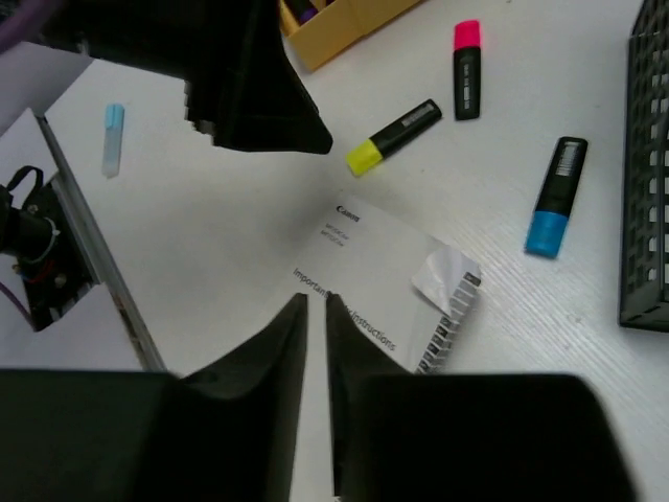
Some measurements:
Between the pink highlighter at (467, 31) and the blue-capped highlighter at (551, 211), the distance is 21 centimetres.
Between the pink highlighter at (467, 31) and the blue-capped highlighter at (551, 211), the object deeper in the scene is the pink highlighter.
